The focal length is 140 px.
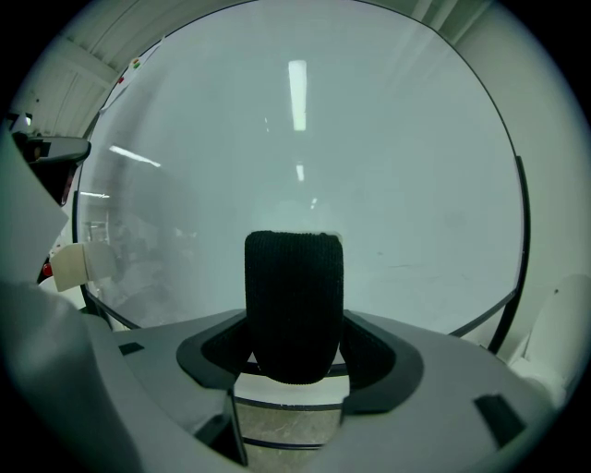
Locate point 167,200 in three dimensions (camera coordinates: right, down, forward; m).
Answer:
(-0.153, -0.042, 0.129)

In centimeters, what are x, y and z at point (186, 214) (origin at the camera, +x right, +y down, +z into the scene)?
(-11.9, -2.3, 12.9)

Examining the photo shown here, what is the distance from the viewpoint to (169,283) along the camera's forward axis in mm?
139

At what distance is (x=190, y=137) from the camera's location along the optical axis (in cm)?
12.3

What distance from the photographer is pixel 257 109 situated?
117mm

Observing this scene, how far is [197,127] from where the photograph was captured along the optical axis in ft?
0.40

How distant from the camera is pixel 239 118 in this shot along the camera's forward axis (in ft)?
0.39

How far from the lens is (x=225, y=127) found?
0.12 m

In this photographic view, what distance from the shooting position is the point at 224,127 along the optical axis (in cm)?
12.0

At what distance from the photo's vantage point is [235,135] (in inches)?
4.72

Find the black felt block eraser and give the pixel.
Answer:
(293, 286)
